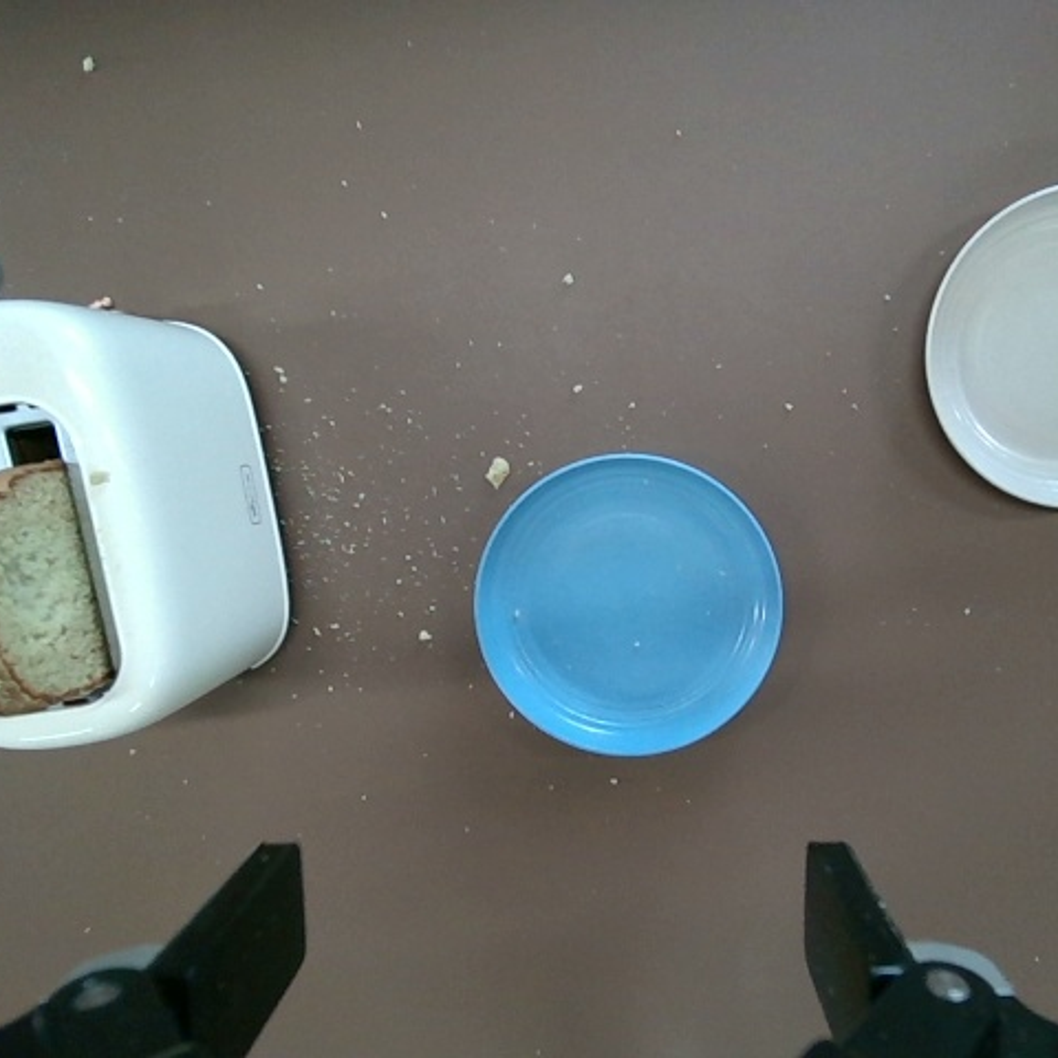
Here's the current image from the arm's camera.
Of the slice at <3, 549> and the blue plate, the shallower in depth is the slice.
The width across the blue plate works out to 197 mm.
The depth of the toaster is 427 mm.
